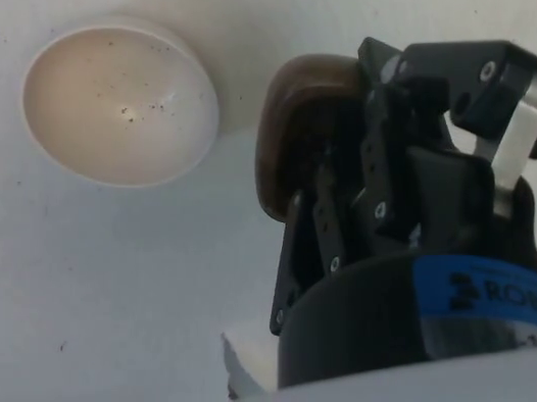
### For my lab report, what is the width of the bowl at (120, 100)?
It's about 11.8cm across.

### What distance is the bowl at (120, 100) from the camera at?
Somewhere near 43.8cm.

